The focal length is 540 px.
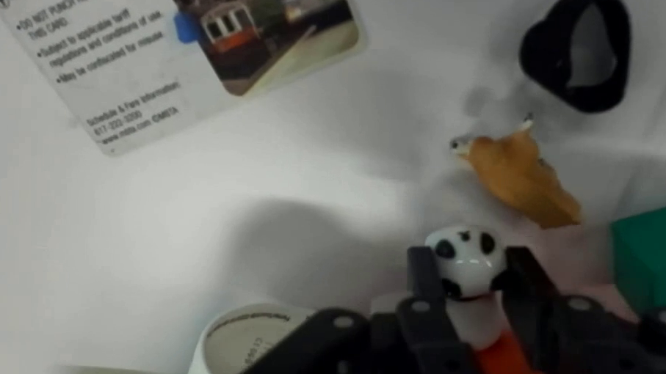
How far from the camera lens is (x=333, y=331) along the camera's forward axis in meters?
0.115

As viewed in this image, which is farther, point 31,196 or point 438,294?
point 31,196

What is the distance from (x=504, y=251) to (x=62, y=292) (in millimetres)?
152

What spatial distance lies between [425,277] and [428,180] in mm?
40

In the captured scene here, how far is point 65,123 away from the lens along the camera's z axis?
16.4cm

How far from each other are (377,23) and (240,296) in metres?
0.107

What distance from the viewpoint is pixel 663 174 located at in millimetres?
170

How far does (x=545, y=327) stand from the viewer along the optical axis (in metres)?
0.125

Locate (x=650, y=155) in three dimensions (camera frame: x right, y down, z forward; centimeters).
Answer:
(10.2, -1.0, 16.7)

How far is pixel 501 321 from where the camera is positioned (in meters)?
0.170

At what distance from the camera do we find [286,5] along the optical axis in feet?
0.482

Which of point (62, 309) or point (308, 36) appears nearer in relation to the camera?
point (308, 36)

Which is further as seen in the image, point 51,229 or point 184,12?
point 51,229

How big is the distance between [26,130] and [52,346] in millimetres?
89

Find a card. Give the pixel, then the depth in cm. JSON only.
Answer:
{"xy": [92, 38], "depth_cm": 15.2}

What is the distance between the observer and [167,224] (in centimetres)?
18.1

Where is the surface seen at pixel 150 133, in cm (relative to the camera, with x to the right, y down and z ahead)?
(-5.4, -1.6, 16.6)

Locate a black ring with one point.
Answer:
[534,49]

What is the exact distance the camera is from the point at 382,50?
0.500 ft

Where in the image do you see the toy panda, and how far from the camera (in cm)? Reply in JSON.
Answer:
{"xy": [471, 256], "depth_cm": 15.4}

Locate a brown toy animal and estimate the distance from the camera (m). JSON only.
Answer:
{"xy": [519, 175], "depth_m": 0.155}
